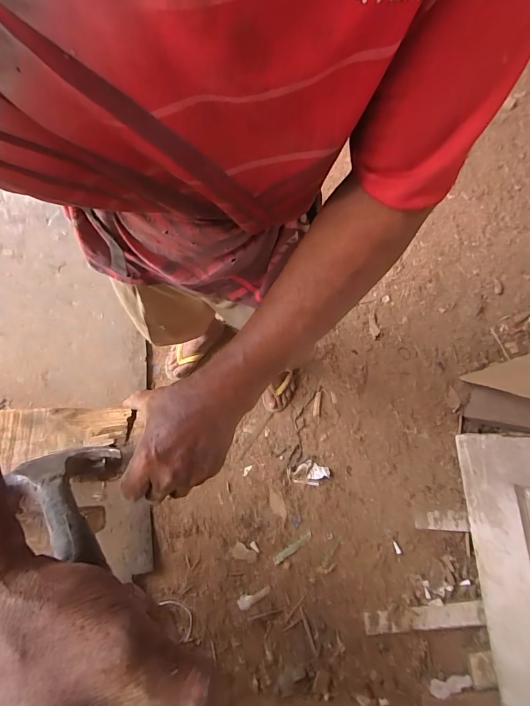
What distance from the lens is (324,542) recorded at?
1.12 metres

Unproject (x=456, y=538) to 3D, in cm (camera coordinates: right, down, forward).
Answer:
(59.9, 58.0, 114.4)

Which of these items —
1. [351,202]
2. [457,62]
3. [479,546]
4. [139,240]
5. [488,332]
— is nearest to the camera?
[457,62]

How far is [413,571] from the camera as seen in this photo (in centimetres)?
111.0

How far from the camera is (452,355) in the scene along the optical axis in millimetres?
1266

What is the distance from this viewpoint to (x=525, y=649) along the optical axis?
0.96 metres

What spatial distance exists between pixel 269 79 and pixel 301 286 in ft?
0.48

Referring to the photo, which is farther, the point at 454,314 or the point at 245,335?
the point at 454,314

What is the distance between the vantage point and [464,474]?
115.9 centimetres

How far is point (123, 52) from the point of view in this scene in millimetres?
179

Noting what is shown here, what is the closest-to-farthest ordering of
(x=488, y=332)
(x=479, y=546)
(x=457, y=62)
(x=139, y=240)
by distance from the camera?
1. (x=457, y=62)
2. (x=139, y=240)
3. (x=479, y=546)
4. (x=488, y=332)

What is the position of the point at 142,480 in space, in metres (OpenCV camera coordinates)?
(-0.111, 0.115, 0.330)

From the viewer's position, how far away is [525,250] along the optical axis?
134.8cm

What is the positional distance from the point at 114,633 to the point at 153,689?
0.077 ft

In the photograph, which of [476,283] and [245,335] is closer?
[245,335]

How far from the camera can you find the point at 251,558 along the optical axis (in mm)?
1086

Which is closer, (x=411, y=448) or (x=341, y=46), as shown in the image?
(x=341, y=46)

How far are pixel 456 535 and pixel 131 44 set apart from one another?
1.38 metres

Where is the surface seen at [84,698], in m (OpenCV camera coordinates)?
(-0.064, 0.122, 0.129)

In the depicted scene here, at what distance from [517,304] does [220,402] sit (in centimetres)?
139.3

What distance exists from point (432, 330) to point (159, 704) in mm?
1331

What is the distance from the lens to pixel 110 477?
346 mm

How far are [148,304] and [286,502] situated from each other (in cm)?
78.7
